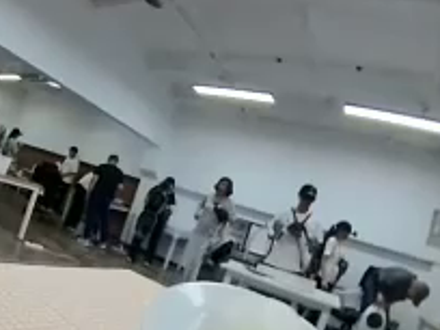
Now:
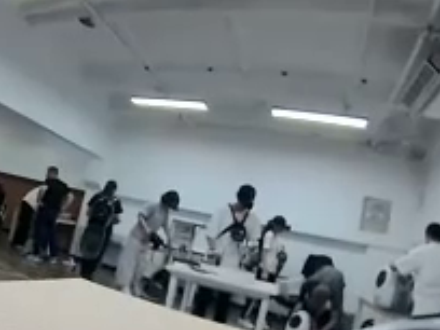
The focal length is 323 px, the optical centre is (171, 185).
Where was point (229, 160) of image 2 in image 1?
[294, 159]
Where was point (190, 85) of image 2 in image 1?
[257, 76]
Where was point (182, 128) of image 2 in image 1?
[245, 121]
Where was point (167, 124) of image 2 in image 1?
[230, 115]
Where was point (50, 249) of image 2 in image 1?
[101, 234]
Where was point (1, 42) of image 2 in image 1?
[64, 22]
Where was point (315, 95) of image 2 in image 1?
[391, 95]
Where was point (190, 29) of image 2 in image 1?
[262, 14]
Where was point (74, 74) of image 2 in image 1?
[137, 59]
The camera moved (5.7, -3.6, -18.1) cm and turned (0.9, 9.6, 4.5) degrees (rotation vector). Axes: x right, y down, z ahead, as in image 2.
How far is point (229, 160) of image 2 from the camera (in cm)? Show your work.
Same point in image 1: (294, 159)
Lens distortion: small
Corrected for the turn = (294, 159) rotated by (-0.9, -9.6, -4.5) degrees = (233, 158)
Shift in x = 233 - 229 = 4 px, too small to triangulate
Estimated depth ≈ 501.6 cm
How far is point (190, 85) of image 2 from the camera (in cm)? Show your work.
Same point in image 1: (257, 76)
Lens distortion: too large to triangulate
Estimated depth ≈ 467.8 cm
